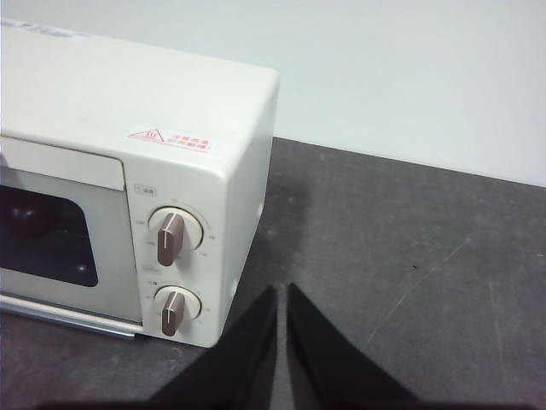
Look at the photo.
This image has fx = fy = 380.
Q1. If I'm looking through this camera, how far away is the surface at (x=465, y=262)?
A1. Approximately 50.9 centimetres.

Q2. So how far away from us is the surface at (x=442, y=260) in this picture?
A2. I'd say 50.4 centimetres.

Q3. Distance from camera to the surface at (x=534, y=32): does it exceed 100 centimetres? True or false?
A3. false

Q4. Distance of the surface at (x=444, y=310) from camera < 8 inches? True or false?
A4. false

